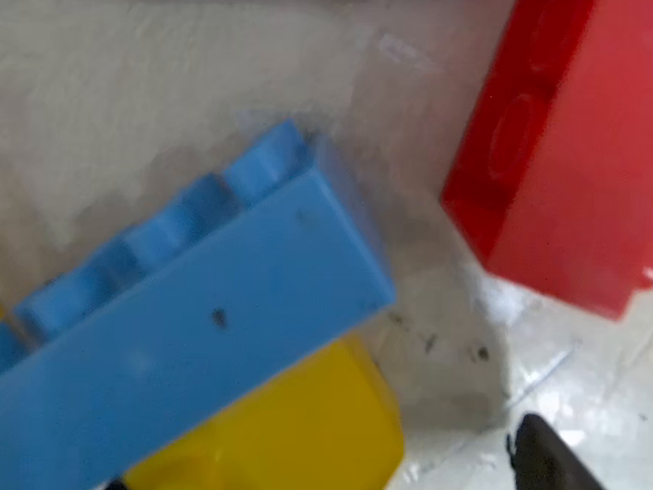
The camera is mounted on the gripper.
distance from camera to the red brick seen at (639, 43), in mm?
55 mm
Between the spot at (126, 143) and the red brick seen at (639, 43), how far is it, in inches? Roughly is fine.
3 in
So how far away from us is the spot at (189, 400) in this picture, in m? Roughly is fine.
0.07 m
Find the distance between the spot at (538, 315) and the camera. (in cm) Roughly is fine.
10 cm
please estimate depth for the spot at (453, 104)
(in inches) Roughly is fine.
3 in
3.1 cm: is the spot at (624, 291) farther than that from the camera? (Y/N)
Y
